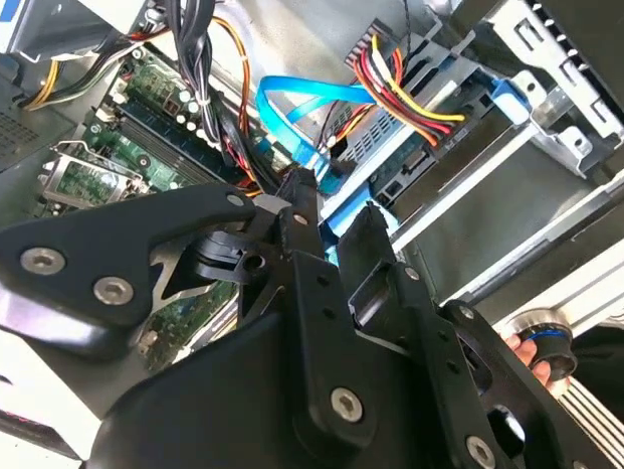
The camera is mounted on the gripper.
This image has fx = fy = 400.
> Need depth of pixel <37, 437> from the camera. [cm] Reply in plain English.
About 28.5cm from the camera.
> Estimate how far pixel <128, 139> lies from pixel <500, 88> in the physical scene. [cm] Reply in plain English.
Close to 27.0cm.
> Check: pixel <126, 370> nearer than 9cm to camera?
Yes
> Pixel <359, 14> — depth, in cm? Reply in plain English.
I'd say 28.7cm.
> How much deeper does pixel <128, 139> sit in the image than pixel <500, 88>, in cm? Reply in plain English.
That's about 14.9cm.
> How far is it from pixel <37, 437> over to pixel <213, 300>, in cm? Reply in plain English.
15.8cm or so.
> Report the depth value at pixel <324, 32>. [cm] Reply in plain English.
About 29.3cm from the camera.
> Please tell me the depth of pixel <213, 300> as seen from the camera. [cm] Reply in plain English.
Pixel <213, 300> sits about 34.8cm away.
